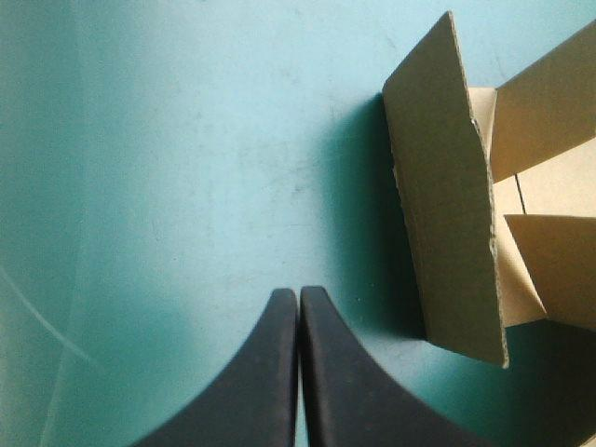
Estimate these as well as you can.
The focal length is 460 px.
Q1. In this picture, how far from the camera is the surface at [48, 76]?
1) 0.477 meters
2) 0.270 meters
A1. 2

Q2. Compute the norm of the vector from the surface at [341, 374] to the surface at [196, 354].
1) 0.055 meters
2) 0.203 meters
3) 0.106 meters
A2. 2

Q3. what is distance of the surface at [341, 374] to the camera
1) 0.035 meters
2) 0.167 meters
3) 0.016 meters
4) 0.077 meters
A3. 4

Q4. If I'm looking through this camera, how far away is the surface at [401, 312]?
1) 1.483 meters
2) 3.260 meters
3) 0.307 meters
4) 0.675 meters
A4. 3

